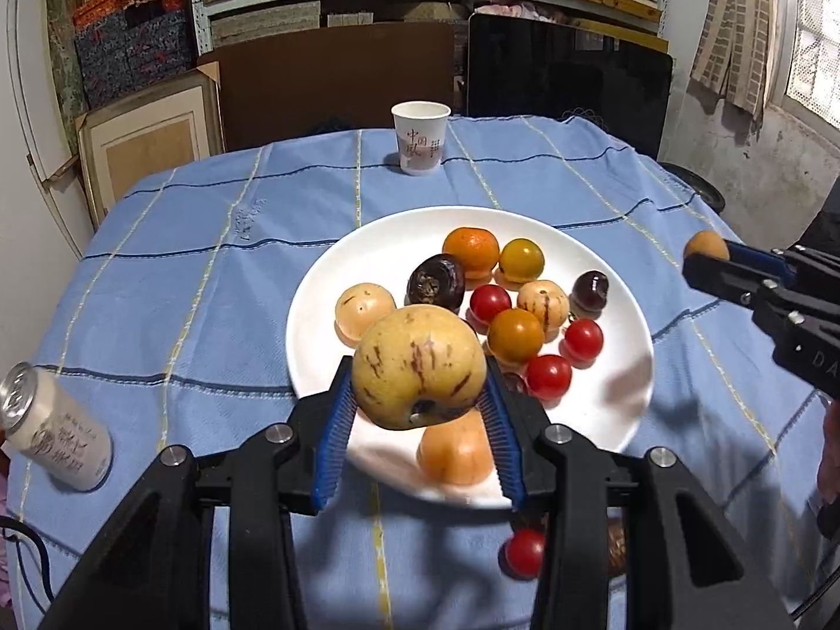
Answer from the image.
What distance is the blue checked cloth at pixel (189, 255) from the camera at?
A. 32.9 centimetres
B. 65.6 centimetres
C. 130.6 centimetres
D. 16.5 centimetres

A

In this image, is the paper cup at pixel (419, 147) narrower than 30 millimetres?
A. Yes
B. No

B

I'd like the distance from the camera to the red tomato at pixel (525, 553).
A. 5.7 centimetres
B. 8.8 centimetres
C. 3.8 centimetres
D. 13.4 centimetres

D

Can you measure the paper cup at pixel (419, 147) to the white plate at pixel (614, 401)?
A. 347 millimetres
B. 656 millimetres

A

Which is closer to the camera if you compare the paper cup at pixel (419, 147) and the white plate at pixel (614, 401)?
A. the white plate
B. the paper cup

A

